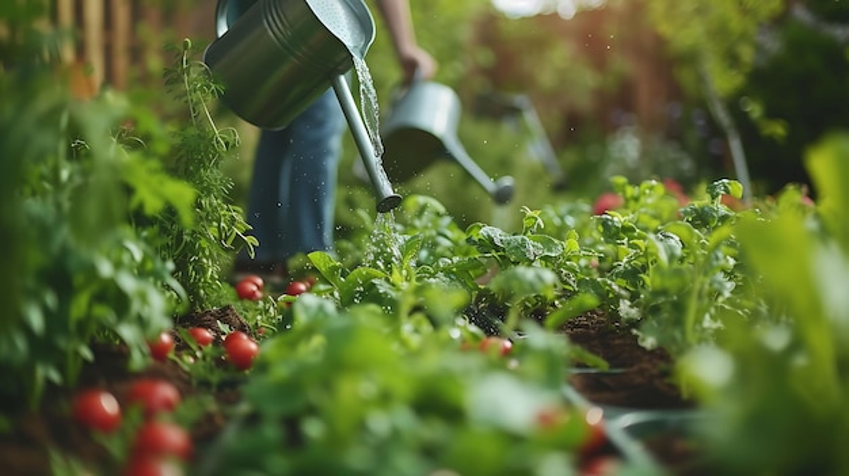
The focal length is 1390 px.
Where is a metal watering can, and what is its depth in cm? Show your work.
Position in the image: (430, 137)
Endpoints: (392, 103), (506, 202)
Span in the image = sqrt((506 - 392)**2 + (202 - 103)**2) = 151 px
Physical span ~ 30.1 cm
Distance from the camera = focal length * physical span / span in the image = 1390 * 30.1 / 151 = 277.1 cm
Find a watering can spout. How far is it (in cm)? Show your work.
Position in the image: (366, 149)
Endpoints: (335, 76), (391, 209)
Span in the image = sqrt((391 - 335)**2 + (209 - 76)**2) = 144 px
Physical span ~ 20.7 cm
Distance from the camera = focal length * physical span / span in the image = 1390 * 20.7 / 144 = 199.8 cm
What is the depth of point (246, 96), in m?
2.193
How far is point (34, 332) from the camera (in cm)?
143.9
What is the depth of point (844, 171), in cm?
135.1
